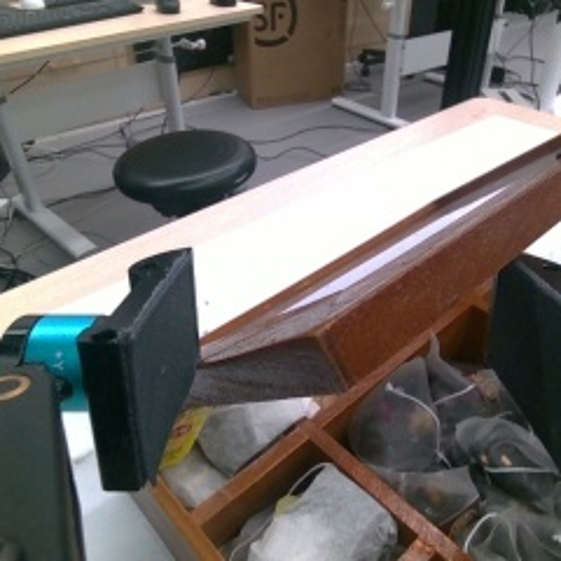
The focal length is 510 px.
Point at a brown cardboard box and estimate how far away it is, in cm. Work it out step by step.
Position in the image: (291, 43)
Edge pixels: (234, 53), (342, 53)
Size in pixels = 342 - 234 = 108 px
Real size ~ 55.0 cm
Distance = focal length * real size / size in pixels = 510 * 55.0 / 108 = 259.7 cm
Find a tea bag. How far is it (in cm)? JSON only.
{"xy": [241, 426], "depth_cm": 22.1}
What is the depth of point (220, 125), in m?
2.417
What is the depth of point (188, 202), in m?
1.048
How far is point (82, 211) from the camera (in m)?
1.780
